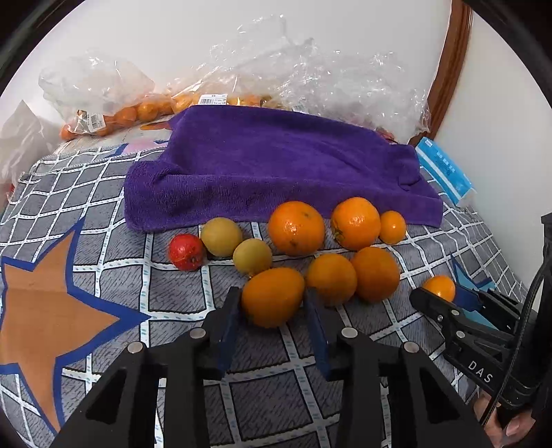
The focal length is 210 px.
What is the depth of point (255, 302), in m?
0.11
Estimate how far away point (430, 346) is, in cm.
11.5
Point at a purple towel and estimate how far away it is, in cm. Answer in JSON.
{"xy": [276, 162], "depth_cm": 23.6}
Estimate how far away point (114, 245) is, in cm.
12.5
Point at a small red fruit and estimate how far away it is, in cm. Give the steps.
Location: (185, 252)
Endpoints: (186, 233), (186, 271)
Size in the image = 271 - 233 = 38 px
Real size ~ 2.4 cm
Distance from the camera = focal length * real size / size in the image = 210 * 2.4 / 38 = 13.3 cm
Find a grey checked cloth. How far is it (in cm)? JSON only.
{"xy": [104, 262], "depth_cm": 11.6}
